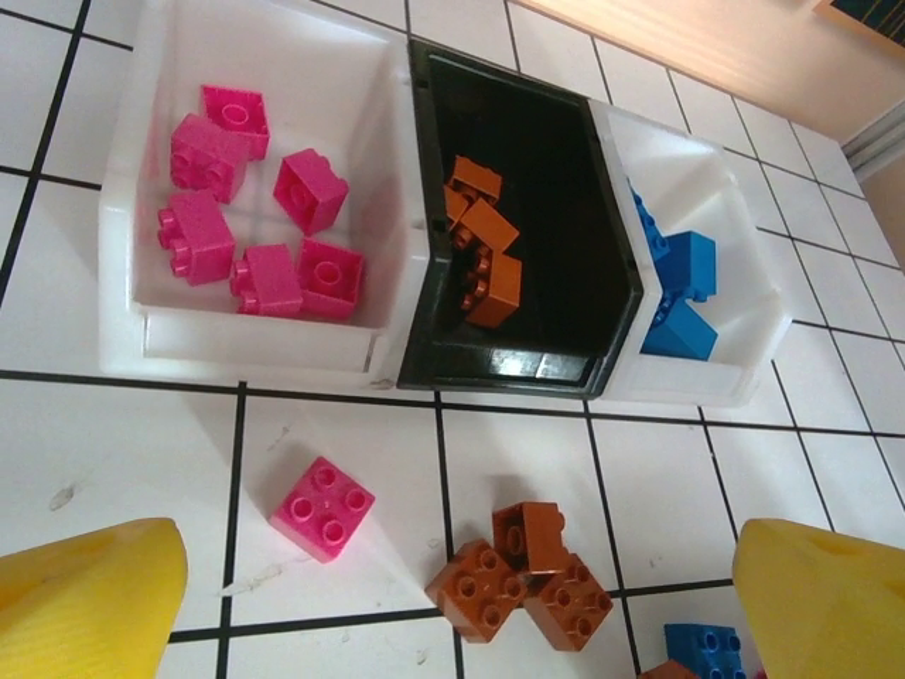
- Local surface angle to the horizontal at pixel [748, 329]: 88°
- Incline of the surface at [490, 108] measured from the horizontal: 86°
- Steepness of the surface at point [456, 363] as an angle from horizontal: 49°
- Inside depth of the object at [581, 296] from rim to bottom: 2.8 inches
